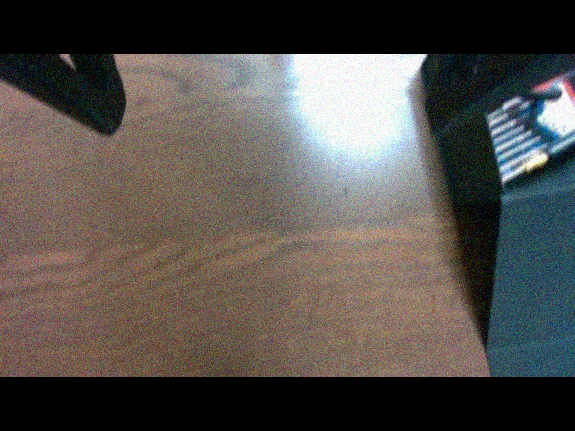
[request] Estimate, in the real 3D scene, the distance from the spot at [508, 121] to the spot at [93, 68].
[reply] 39.8 cm
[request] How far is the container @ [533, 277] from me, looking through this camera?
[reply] 30.5 cm
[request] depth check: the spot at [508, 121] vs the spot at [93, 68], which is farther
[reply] the spot at [508, 121]
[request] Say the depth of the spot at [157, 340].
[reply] 33.2 cm
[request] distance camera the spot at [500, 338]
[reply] 32.4 cm
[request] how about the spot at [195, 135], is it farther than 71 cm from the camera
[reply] no
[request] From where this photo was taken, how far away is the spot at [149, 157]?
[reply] 35.2 cm
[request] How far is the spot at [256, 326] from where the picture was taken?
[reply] 33.1 cm
